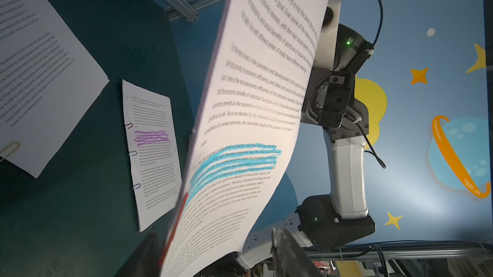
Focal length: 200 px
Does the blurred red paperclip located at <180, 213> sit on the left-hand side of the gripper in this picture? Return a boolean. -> true
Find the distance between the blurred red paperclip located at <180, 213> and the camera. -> 78 millimeters
